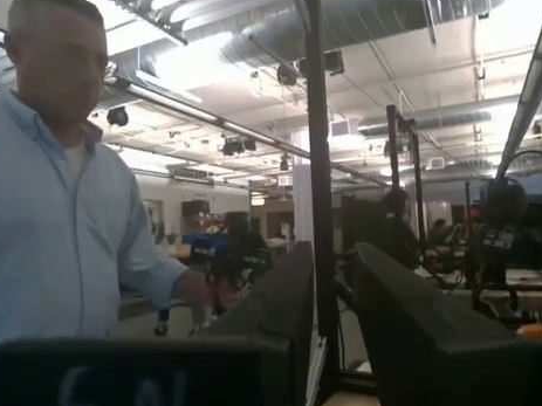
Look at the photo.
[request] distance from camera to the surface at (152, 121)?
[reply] 5.06 metres
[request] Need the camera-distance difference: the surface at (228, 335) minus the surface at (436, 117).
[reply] -4.38 metres
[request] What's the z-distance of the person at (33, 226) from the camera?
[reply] 0.64 metres
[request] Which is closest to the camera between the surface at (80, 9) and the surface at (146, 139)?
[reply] the surface at (80, 9)
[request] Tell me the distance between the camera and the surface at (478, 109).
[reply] 4.30 metres
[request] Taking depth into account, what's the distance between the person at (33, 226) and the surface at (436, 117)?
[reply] 4.61 metres
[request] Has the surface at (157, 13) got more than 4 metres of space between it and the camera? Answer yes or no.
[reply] no
